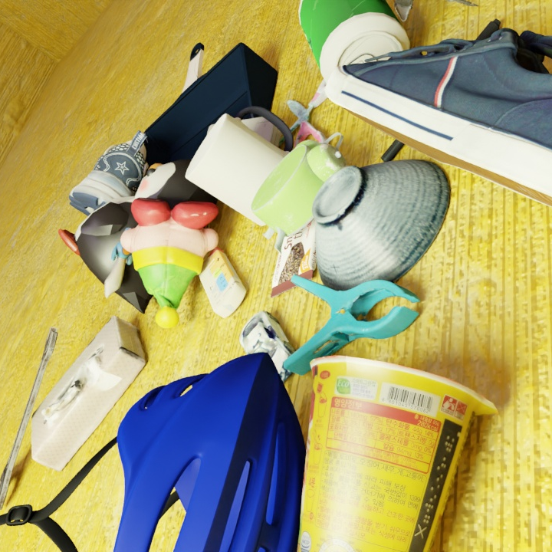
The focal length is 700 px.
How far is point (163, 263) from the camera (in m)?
0.726
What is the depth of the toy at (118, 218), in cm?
86.6
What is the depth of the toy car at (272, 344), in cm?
61.3
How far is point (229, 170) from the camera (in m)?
0.706
